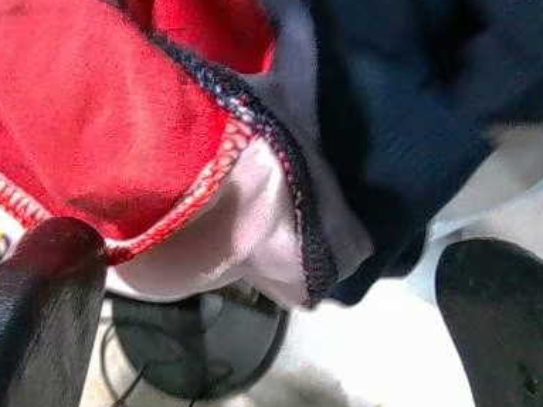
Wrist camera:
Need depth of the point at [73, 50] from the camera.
87 mm
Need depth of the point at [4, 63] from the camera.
91 mm
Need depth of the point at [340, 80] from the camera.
133 mm
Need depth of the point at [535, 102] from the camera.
140 mm
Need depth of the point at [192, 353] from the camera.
790 mm
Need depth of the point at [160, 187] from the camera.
91 mm
